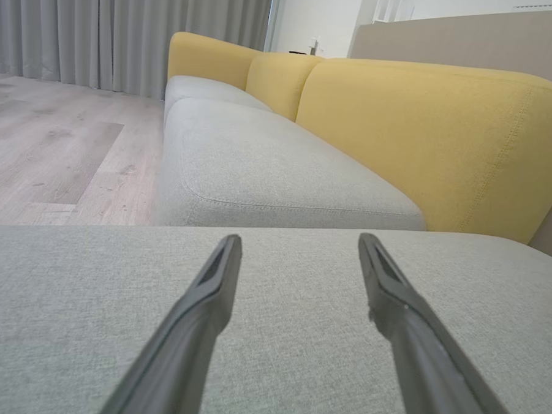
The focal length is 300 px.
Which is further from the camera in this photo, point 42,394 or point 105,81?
point 105,81

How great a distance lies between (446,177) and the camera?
2.221ft

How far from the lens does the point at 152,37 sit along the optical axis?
2986 millimetres

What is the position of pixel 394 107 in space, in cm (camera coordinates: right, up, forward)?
(35.0, 29.4, 86.9)

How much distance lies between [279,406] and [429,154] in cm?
73.7

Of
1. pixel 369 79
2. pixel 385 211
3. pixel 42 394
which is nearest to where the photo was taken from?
pixel 42 394

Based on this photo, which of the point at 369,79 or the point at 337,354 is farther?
the point at 369,79

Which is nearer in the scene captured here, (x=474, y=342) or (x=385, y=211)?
(x=474, y=342)

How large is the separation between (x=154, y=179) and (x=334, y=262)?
1.20m

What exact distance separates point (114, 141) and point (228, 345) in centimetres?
175.8

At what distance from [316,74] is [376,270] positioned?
1.47 metres

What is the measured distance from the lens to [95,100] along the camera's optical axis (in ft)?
8.22

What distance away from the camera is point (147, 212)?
1.06 m

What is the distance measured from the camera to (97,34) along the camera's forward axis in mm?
2854

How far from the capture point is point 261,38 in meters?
3.26

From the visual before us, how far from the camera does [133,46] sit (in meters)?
2.97

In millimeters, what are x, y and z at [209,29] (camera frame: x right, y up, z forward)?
(-666, 1778, 3085)

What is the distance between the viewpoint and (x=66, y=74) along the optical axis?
290.0 cm

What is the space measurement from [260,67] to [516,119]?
6.368ft

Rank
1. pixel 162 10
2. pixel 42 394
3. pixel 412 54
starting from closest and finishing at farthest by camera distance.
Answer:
pixel 42 394 → pixel 412 54 → pixel 162 10

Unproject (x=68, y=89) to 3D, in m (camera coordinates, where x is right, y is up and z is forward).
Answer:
(-1.793, 1.017, 2.698)

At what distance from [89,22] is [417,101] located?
3.19m

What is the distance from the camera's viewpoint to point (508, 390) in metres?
0.18
